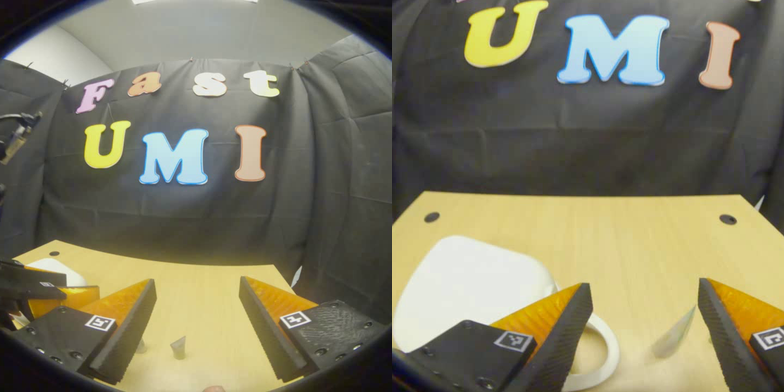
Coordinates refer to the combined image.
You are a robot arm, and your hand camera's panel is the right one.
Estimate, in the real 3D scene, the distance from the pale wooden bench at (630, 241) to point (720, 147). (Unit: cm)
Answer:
My estimate is 60.5 cm.
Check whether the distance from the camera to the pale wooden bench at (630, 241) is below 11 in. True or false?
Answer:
false
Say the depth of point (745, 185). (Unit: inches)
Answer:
That's 32.0 in.
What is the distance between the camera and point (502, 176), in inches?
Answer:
Maybe 36.4 in.
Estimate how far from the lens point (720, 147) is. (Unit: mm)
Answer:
About 782 mm.
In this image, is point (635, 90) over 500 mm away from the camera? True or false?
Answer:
true
